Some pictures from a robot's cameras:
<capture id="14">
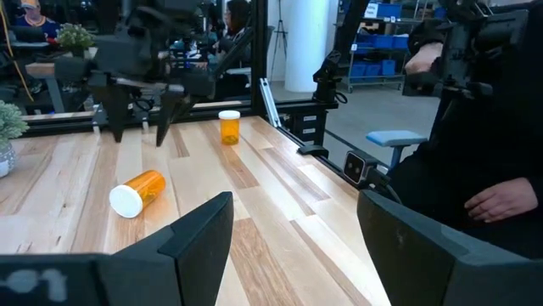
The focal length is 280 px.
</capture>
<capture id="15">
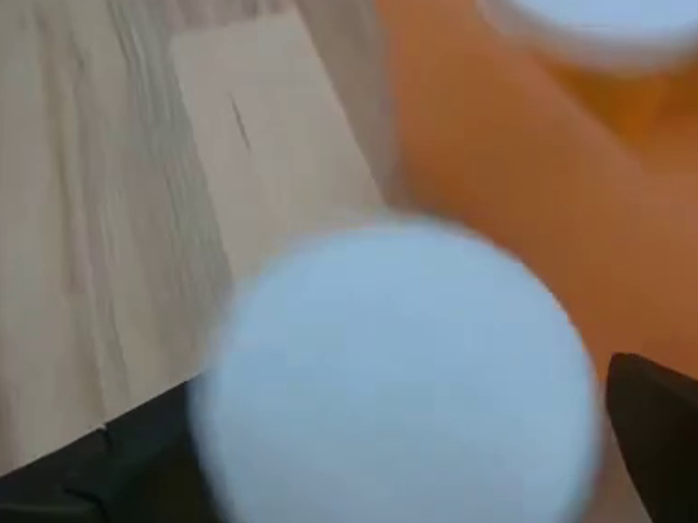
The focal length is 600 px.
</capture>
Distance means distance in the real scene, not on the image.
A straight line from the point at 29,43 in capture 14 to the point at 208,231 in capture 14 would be one hundred fifty-six inches long.
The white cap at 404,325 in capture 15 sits three inches from the camera.
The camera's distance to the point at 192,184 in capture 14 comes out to eighteen inches.
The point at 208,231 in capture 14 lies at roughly three inches from the camera.
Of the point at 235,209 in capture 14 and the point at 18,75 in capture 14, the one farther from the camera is the point at 18,75 in capture 14.
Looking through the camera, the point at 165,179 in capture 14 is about eighteen inches away.
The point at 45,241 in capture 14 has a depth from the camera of thirteen inches.
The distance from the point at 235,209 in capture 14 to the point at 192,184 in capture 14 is four inches.
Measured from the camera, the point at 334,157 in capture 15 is seven inches away.
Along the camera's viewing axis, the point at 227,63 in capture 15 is eight inches out.
